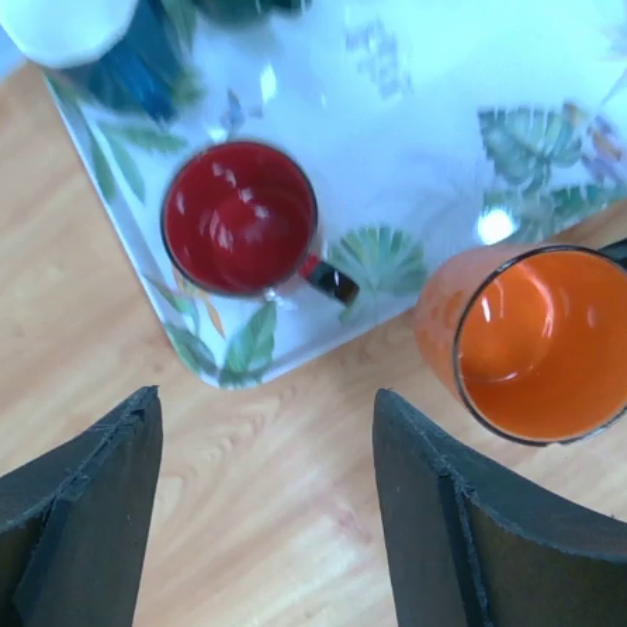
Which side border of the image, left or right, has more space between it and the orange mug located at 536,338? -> Left
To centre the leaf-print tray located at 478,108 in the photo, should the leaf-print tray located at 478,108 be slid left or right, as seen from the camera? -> Left
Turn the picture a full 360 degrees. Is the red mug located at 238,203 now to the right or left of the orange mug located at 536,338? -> Left
